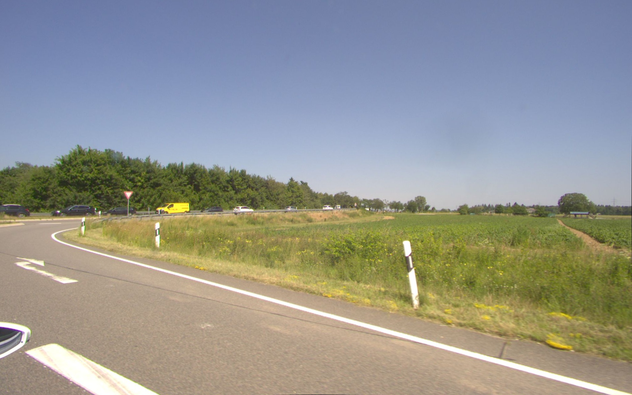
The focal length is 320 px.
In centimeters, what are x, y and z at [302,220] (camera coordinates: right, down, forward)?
(-286, 323, 6640)

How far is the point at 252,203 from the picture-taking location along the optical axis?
7798 centimetres

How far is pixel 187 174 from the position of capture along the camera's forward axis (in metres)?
67.3

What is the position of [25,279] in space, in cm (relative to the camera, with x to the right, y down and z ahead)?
(-595, 149, 662)

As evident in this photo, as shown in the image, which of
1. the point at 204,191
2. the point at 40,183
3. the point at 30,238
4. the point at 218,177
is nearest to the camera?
the point at 30,238

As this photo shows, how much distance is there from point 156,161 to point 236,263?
199ft

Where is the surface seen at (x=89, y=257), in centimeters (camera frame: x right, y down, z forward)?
(-689, 157, 982)

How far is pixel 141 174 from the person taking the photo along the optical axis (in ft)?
183

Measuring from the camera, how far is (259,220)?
175 feet

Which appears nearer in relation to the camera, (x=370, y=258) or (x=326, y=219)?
(x=370, y=258)

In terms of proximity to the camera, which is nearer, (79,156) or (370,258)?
(370,258)

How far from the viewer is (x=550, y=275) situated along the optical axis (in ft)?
20.9

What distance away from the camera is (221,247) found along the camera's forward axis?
521 inches

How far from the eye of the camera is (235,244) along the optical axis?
1233 centimetres

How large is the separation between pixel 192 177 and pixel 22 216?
39.0m

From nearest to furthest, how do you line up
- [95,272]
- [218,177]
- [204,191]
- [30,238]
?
[95,272], [30,238], [204,191], [218,177]

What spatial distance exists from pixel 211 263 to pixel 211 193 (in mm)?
61297

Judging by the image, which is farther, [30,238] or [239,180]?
[239,180]

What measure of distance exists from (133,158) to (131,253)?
54.8 m

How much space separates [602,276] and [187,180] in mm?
68399

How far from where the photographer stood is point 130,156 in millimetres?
57674

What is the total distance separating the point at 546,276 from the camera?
7.31m

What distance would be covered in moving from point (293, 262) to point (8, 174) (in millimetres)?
83381
